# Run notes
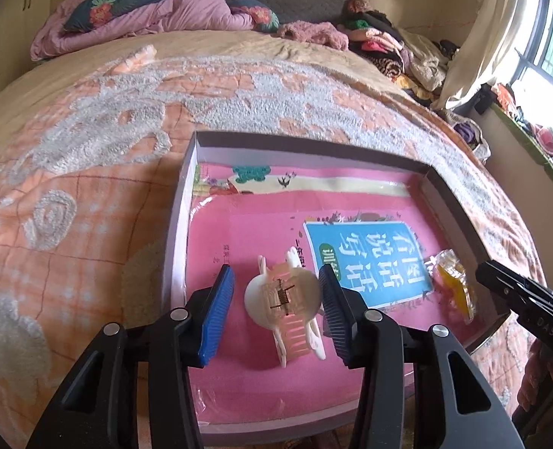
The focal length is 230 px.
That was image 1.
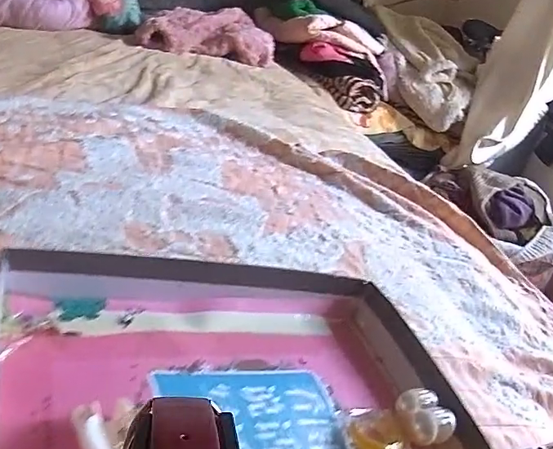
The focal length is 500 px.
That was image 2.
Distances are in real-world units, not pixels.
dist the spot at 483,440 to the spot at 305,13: 1.68 m
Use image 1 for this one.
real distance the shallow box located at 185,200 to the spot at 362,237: 0.15 m
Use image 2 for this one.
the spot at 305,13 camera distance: 1.72 m
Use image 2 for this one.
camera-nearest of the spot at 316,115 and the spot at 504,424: the spot at 504,424
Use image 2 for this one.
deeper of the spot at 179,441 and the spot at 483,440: the spot at 483,440
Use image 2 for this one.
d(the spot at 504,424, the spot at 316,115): 0.88 m
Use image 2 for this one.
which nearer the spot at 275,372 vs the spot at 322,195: the spot at 275,372
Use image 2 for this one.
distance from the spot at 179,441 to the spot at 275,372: 0.25 m
